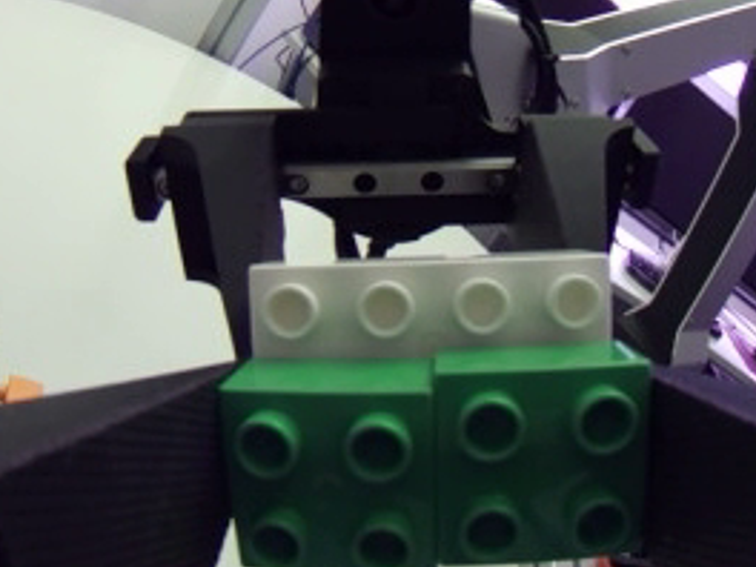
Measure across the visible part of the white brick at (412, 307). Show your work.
True span ≈ 6.4 cm
Endpoints: (250, 314), (608, 300)
Apparent span = √((608 - 250)² + (314 - 300)²) = 358 px
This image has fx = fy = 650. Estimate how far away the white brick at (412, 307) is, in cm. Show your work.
Depth = focal length · true span / apparent span = 650 · 6.4 / 358 = 11.6 cm
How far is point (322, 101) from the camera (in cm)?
18.8
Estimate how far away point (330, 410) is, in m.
0.095
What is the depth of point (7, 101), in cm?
51.7
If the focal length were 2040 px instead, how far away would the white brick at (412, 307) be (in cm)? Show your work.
Depth = focal length · true span / apparent span = 2040 · 6.4 / 358 = 36.5 cm
